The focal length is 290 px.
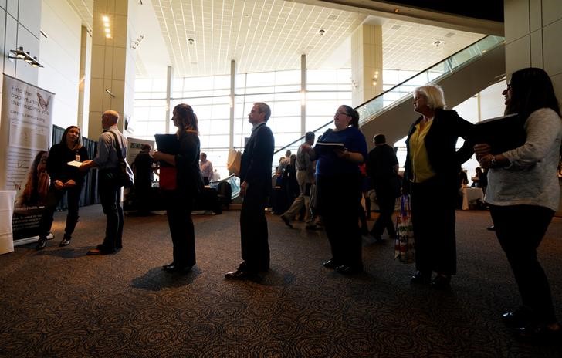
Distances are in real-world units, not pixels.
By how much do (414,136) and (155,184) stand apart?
22.0 ft

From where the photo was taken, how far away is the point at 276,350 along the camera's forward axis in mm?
1363

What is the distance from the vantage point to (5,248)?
316 centimetres

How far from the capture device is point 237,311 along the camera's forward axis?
5.89ft

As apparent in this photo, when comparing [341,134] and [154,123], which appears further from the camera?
[154,123]

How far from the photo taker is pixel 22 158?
144 inches

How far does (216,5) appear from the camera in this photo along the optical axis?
11.4 metres

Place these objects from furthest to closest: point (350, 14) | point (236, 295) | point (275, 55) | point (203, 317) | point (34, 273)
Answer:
1. point (275, 55)
2. point (350, 14)
3. point (34, 273)
4. point (236, 295)
5. point (203, 317)

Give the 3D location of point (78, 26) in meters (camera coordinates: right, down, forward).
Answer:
(-8.23, -6.20, 11.95)

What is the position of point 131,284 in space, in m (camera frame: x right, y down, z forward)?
(-1.15, 0.81, 2.27)

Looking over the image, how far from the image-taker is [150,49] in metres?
15.3

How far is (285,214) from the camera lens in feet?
17.6

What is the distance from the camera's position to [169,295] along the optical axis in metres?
2.05

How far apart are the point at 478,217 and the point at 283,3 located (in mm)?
9877

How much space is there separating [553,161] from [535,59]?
597 cm

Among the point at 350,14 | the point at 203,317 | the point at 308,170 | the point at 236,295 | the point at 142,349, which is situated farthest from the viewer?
the point at 350,14

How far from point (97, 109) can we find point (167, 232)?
6.22m

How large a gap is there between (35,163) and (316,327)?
4135 millimetres

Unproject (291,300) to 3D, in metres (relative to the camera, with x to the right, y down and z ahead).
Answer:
(0.07, 0.82, 1.97)

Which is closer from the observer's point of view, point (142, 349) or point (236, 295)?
point (142, 349)

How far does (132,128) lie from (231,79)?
27.4 ft

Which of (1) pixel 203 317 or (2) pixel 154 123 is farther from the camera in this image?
(2) pixel 154 123

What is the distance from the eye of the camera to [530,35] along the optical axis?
579 centimetres
